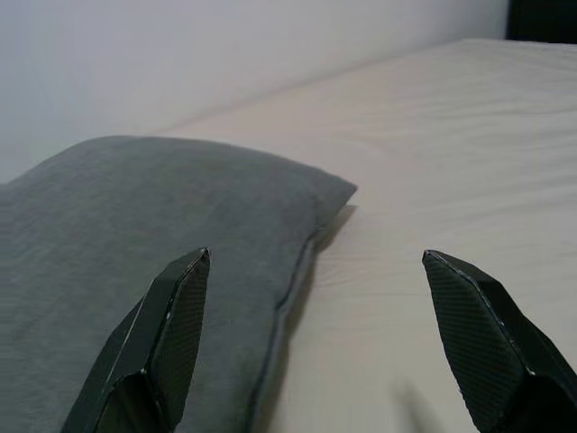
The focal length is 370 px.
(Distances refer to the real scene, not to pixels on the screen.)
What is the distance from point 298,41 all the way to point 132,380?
85.8cm

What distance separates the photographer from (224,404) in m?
0.190

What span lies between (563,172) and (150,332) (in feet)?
1.401

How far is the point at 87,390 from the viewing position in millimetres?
64

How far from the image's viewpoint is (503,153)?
0.428m

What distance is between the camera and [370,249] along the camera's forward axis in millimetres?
319

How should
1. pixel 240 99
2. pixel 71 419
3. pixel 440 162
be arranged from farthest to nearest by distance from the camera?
pixel 240 99 → pixel 440 162 → pixel 71 419

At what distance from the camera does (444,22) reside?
2.880ft

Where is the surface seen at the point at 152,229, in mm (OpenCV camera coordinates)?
(-87, 12, 237)

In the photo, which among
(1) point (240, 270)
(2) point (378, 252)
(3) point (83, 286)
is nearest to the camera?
(3) point (83, 286)

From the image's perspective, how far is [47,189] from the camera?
0.830 ft

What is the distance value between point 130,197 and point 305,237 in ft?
0.431

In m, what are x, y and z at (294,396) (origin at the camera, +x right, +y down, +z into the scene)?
(0.004, 0.106, 0.208)

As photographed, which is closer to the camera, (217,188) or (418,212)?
(217,188)

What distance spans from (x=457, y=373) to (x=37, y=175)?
0.293 metres

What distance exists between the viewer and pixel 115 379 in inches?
2.51

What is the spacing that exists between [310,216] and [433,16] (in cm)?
79.8

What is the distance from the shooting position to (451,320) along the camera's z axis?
0.096 m

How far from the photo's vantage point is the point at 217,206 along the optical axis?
26.9cm

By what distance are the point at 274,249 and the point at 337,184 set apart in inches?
4.45

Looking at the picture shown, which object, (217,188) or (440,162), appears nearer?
(217,188)

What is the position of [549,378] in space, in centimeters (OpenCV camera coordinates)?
(4.6, 2.9, 6.4)

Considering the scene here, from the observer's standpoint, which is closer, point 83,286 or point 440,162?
point 83,286
